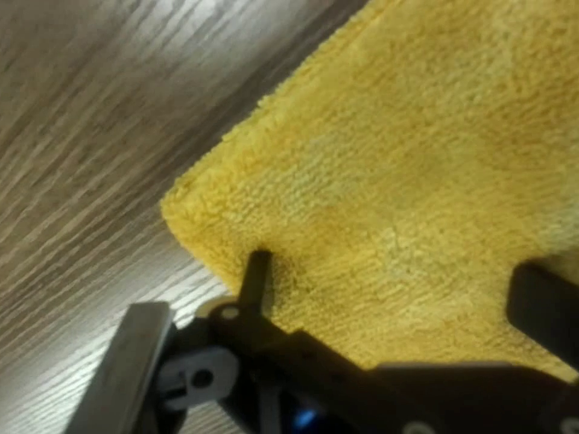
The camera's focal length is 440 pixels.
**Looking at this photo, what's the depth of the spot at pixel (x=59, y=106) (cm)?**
16.9 cm.

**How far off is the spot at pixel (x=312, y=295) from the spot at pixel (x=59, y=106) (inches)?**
4.6 in.

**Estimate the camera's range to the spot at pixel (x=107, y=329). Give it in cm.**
21.7 cm.

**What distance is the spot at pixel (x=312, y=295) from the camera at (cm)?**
16.4 cm.

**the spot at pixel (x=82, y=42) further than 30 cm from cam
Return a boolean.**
False

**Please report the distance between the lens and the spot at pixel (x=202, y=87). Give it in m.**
0.152 m.

